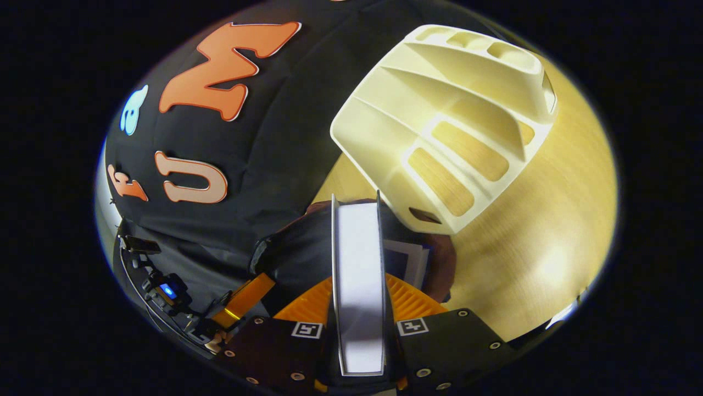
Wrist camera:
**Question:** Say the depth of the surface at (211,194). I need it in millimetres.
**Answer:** 483 millimetres

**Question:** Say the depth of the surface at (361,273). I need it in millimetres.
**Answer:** 109 millimetres

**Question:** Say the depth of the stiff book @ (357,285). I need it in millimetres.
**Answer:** 106 millimetres

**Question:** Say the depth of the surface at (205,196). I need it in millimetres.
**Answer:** 474 millimetres

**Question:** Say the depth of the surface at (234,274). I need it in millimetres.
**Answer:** 566 millimetres

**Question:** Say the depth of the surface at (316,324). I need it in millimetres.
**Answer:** 63 millimetres

